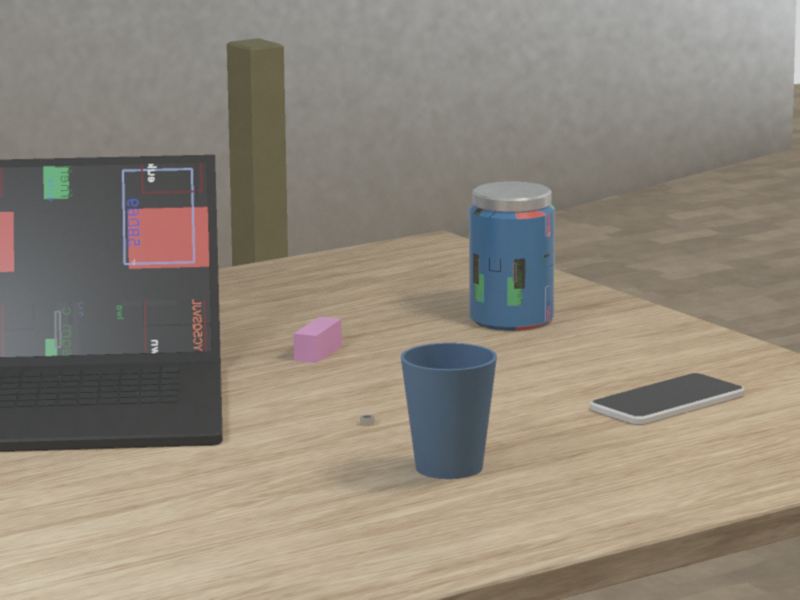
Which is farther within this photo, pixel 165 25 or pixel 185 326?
pixel 165 25

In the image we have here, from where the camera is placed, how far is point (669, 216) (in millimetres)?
7231

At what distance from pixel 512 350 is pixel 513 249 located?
0.109m

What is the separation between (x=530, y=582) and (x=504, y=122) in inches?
195.30

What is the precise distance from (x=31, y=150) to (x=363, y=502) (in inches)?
147.91

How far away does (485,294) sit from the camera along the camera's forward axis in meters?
2.827

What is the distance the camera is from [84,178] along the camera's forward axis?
8.972 feet

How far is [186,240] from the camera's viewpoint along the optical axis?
107.29 inches

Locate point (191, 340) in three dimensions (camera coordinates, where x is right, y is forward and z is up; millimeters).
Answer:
(-204, 2701, -40)

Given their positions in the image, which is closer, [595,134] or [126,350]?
[126,350]

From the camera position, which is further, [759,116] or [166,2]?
[759,116]

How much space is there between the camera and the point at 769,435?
8.193ft

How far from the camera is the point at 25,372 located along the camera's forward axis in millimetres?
2662

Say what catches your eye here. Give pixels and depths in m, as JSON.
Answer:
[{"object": "jar", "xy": [511, 256], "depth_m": 2.806}, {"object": "cup", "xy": [449, 406], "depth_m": 2.362}]

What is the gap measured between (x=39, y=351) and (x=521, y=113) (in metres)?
4.518

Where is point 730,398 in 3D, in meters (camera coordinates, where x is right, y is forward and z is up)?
(0.311, 2.597, -0.093)

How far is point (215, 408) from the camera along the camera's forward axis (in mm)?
2550

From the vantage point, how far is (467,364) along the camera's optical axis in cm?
242.5
